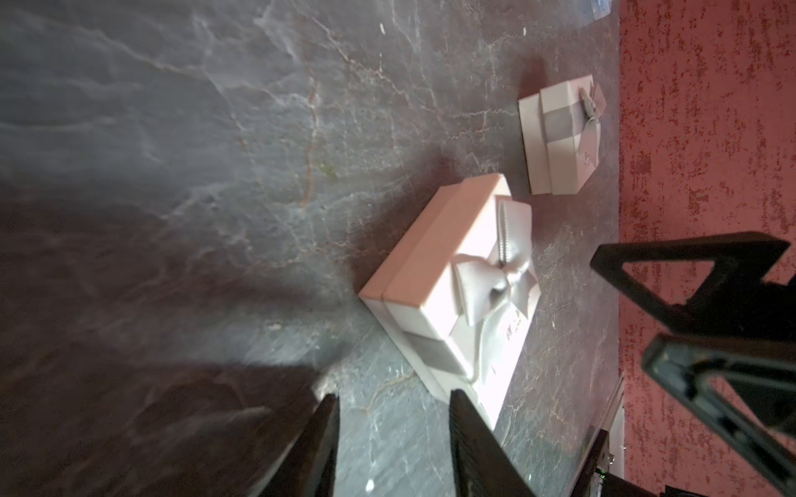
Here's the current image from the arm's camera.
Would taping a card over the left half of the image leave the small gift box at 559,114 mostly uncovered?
Yes.
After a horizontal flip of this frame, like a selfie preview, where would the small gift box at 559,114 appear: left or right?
Left.
